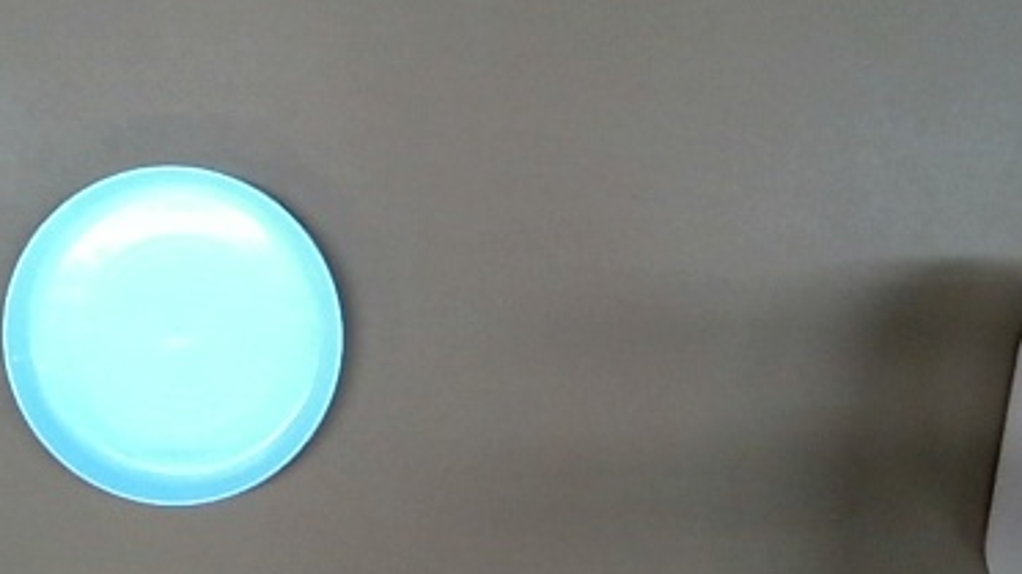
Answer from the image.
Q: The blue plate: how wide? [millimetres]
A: Side to side, the width of the blue plate is about 187 millimeters.
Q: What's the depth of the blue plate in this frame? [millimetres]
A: From the viewpoint of this photo, the blue plate is 593 millimeters away.
